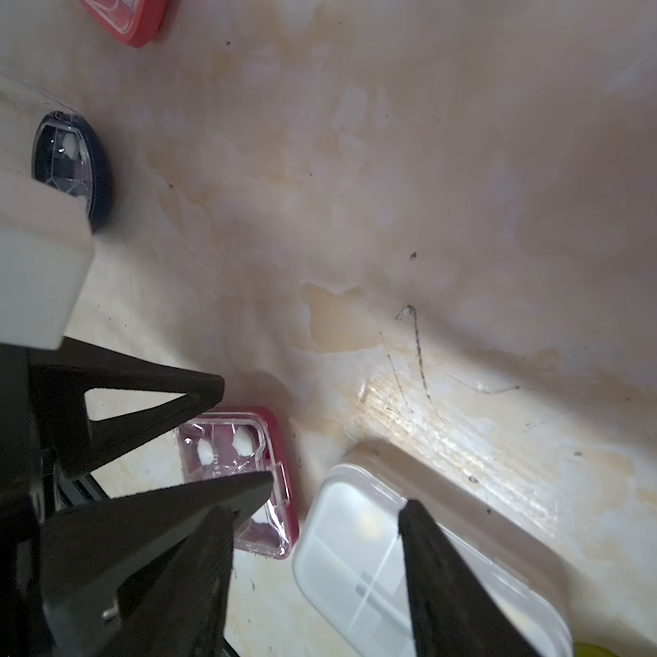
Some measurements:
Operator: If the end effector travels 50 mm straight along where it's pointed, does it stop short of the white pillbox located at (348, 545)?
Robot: No
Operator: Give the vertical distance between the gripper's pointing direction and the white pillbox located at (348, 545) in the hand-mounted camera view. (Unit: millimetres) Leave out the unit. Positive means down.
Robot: 58
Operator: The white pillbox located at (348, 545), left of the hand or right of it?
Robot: right
